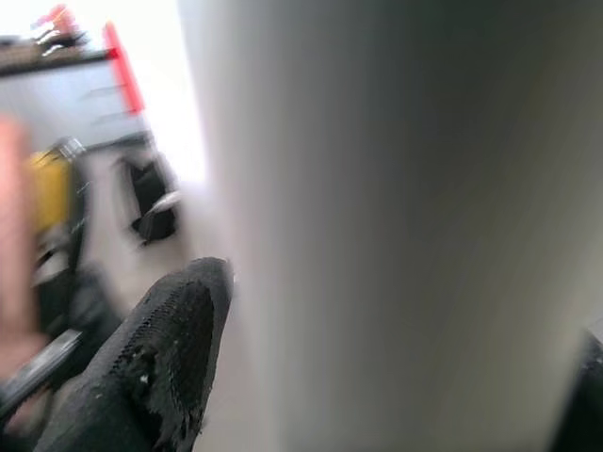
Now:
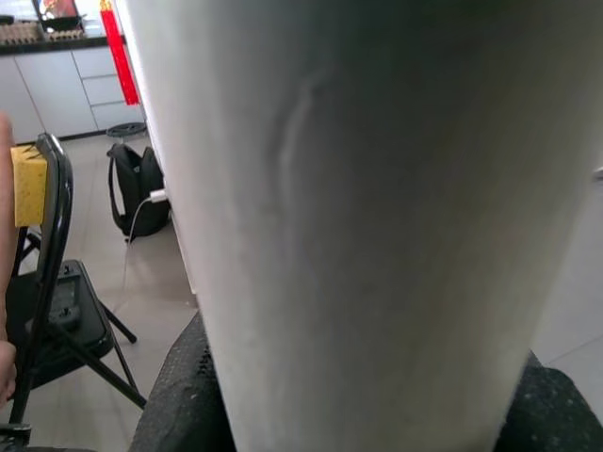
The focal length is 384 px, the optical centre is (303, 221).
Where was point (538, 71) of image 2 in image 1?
out of view
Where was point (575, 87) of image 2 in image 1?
out of view
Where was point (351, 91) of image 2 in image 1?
out of view
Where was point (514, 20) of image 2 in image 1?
out of view
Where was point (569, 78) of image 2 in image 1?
out of view
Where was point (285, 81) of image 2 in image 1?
out of view
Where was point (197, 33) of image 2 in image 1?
out of view
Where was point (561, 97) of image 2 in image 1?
out of view
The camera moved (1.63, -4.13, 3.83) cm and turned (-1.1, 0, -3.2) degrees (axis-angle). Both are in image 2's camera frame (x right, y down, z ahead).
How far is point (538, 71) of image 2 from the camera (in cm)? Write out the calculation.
In image 1: out of view, so can't triangulate
Depth by eye ≈ 4.9 cm
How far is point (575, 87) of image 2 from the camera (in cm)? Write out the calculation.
In image 1: out of view, so can't triangulate
Depth by eye ≈ 5.0 cm
